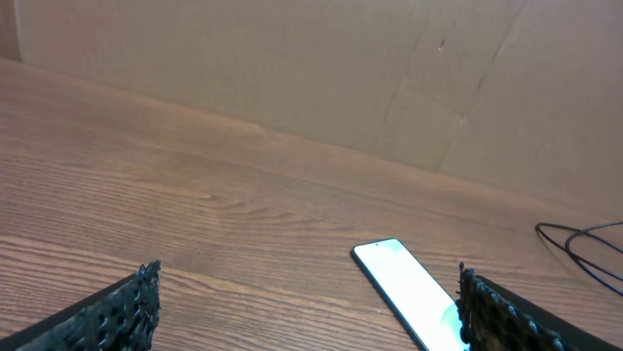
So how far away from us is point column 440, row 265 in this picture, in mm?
397 millimetres from the camera.
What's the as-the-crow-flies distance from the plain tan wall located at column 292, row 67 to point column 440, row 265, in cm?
Looks like 40.7 centimetres.
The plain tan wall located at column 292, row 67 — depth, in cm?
57.3 centimetres.
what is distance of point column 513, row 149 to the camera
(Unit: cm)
Its depth is about 64.1 centimetres.
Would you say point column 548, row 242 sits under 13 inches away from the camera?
no
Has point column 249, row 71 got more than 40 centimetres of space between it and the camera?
yes
